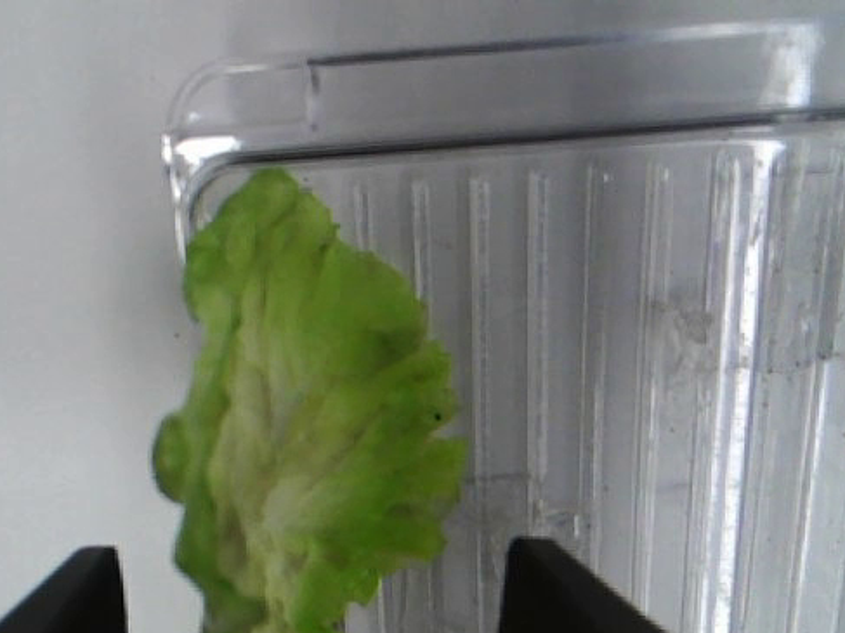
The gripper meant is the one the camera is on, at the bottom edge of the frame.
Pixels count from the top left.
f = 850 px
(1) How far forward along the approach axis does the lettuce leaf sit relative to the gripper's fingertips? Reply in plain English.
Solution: 1.5 inches in the pointing direction.
